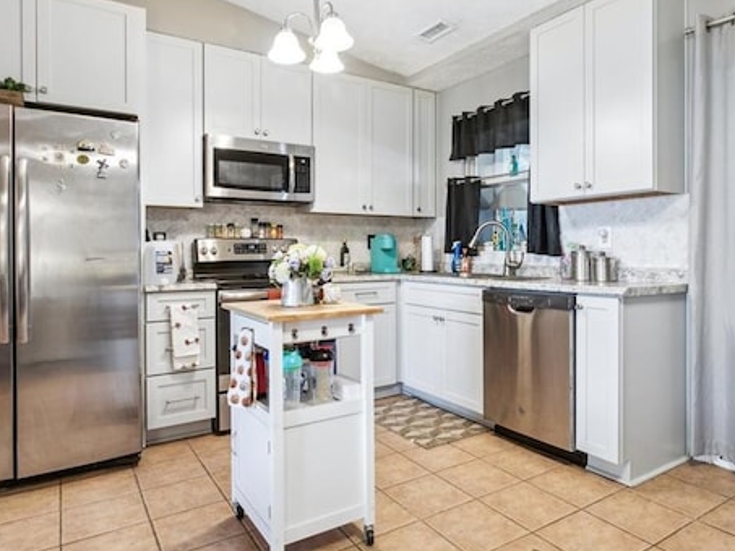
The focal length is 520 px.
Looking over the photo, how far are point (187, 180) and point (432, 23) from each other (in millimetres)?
2081

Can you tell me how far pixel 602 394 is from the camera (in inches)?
102

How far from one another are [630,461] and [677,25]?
7.74 ft

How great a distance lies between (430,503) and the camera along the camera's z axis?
2434mm

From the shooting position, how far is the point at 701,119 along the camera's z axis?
2.71m

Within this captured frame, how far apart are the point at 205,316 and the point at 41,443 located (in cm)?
106

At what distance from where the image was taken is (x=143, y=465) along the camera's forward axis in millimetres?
2976

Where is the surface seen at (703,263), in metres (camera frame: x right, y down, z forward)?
(1.84, -0.07, 2.76)

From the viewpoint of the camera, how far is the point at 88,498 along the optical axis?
259cm

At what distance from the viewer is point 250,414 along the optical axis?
211 centimetres

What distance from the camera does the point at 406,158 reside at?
15.0 ft

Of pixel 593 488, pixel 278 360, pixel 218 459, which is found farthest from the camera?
pixel 218 459

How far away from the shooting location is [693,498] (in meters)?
2.43

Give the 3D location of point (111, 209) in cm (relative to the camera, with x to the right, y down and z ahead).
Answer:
(-138, -36, 281)

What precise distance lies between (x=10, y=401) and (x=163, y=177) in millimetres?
1598

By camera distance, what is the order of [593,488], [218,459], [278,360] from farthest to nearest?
1. [218,459]
2. [593,488]
3. [278,360]

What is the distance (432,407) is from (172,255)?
2.14m

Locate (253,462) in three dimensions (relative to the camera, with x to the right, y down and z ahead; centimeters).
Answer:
(-45, 74, 210)

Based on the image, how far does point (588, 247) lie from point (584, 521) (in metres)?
1.76

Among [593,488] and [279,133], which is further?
[279,133]

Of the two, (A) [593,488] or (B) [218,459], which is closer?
(A) [593,488]

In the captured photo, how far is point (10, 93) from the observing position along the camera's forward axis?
2.63 meters

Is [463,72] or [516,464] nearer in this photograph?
[516,464]
